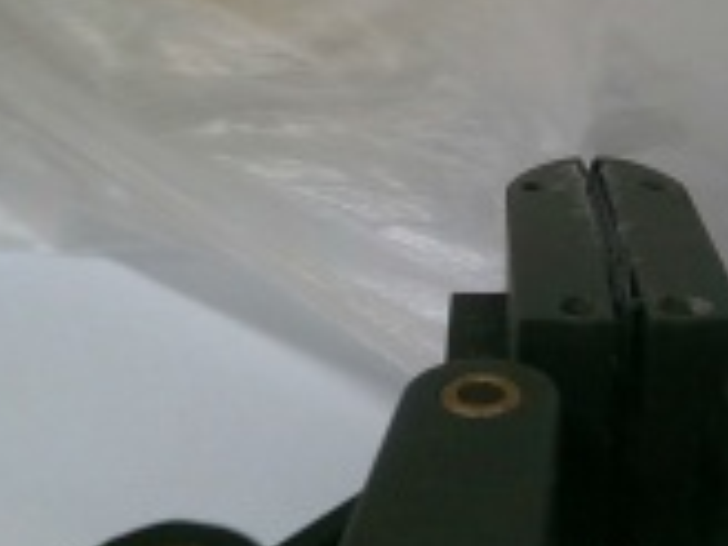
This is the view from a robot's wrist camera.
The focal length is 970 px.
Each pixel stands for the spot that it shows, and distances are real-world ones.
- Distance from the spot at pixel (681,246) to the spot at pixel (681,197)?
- about 1.4 centimeters
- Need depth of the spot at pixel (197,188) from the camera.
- about 16.8 centimeters
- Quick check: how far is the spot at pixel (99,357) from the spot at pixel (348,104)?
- about 5.8 centimeters
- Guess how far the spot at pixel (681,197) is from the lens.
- about 9.9 centimeters
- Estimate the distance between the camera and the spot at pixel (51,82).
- about 18.7 centimeters
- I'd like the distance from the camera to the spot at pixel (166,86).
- about 17.8 centimeters
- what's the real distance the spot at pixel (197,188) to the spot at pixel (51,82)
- about 4.0 centimeters
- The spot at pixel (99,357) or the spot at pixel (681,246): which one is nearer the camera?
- the spot at pixel (681,246)
